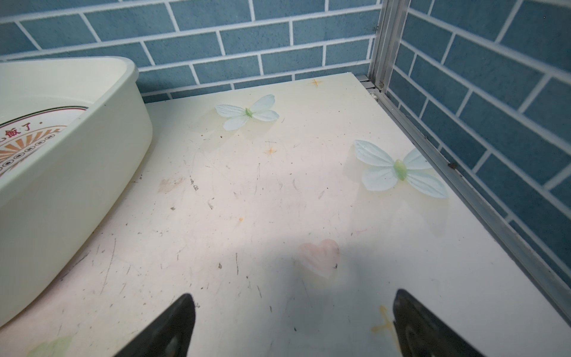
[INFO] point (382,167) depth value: 243 mm
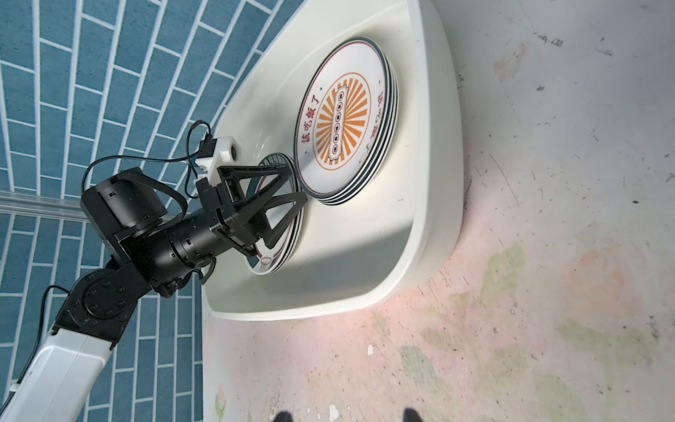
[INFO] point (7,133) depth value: 585 mm
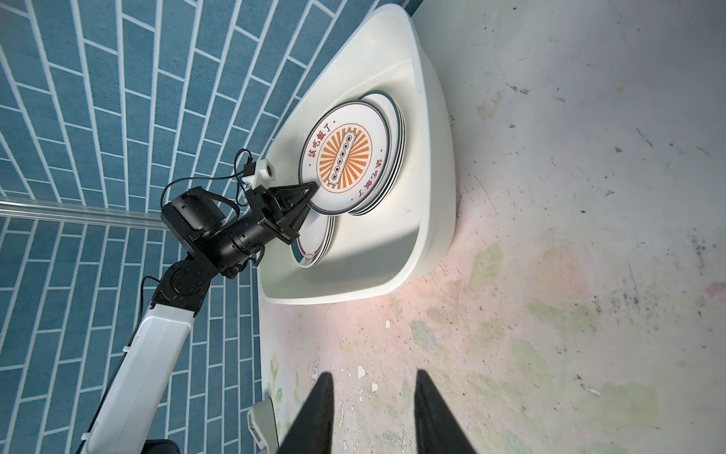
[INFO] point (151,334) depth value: 333 mm
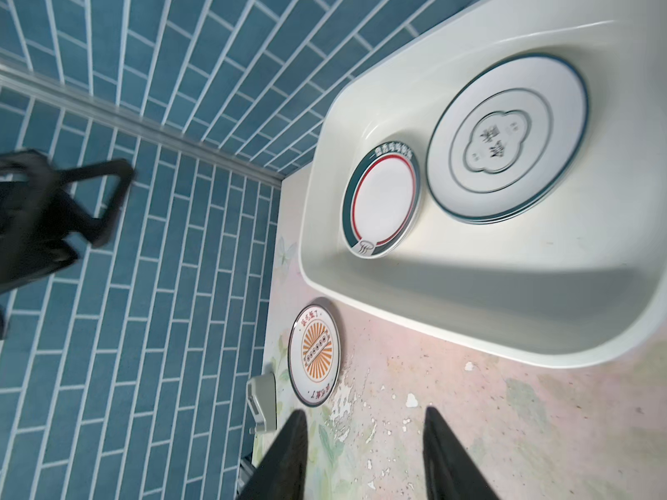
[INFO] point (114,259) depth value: 644 mm
